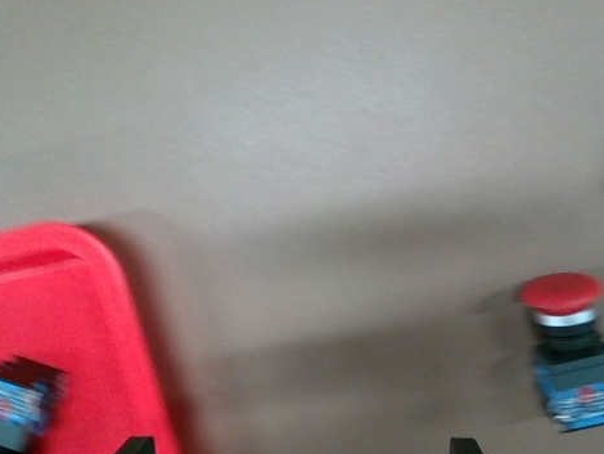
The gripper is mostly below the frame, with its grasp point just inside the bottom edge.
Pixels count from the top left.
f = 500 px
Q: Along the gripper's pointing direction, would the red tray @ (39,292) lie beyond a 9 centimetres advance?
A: yes
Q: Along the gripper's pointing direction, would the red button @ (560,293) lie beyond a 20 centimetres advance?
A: no
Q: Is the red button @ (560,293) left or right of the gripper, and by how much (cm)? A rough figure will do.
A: It's 13 centimetres to the right.
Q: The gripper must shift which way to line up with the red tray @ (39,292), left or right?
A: Left for the red tray @ (39,292).
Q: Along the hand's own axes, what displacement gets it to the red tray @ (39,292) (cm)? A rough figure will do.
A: You'd move 17 centimetres to the left, 3 centimetres up and 13 centimetres forward.
